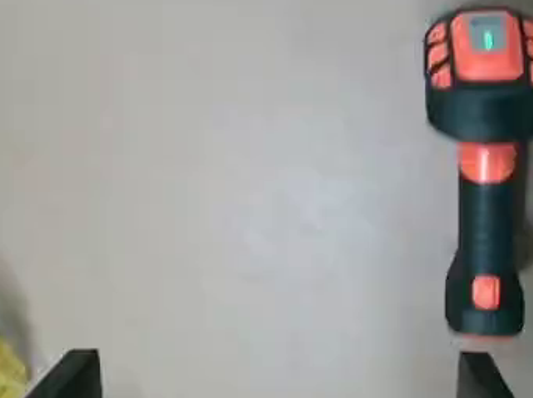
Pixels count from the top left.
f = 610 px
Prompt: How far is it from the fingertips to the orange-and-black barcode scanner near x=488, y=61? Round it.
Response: About 22 centimeters.

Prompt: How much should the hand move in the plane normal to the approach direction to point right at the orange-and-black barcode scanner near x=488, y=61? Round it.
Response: Right: 10 centimeters, up: 8 centimeters.

